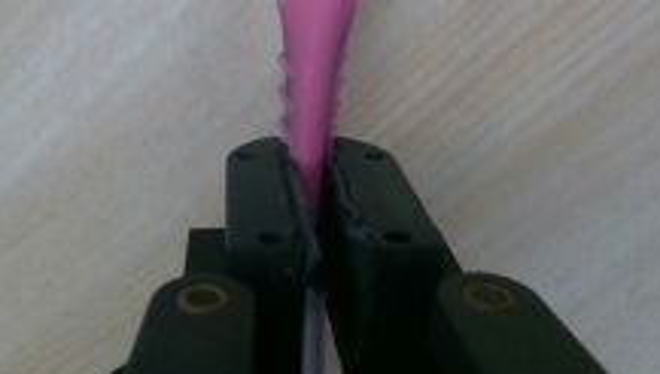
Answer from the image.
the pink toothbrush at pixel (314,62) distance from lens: 9 cm.
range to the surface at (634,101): 12 cm.
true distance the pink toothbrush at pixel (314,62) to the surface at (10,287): 8 cm.
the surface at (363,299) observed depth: 8 cm.
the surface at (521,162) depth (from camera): 12 cm.
